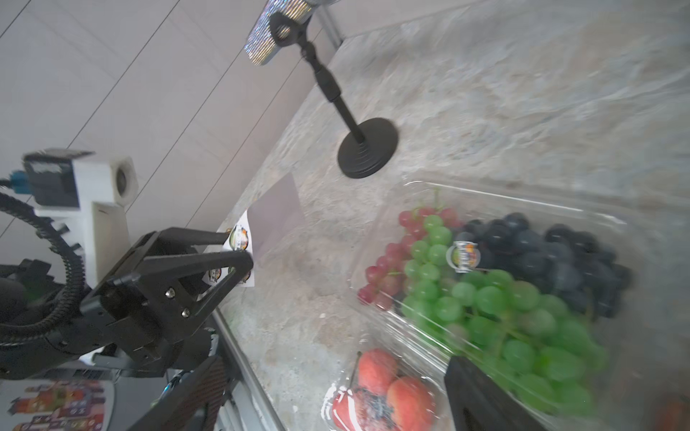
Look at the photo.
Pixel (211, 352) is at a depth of 41.7 centimetres.
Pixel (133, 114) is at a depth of 50.9 centimetres.
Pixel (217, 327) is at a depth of 45.4 centimetres.
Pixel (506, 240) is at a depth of 20.3 centimetres.
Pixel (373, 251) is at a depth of 34.3 centimetres.
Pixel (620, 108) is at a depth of 25.1 centimetres.
